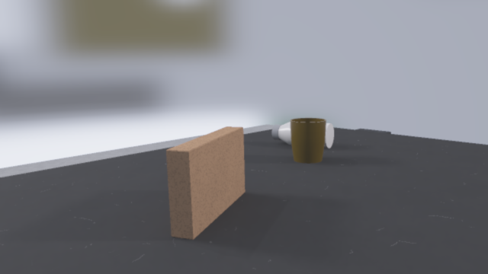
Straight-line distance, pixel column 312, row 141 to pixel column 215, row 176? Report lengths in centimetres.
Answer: about 25 cm
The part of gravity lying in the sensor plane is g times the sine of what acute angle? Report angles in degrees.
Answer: about 80°
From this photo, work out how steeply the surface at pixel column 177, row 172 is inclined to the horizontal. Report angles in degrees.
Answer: about 90°
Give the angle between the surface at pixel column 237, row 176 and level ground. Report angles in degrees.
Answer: about 90°
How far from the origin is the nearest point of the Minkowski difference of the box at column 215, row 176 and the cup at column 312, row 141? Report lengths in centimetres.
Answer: about 16 cm
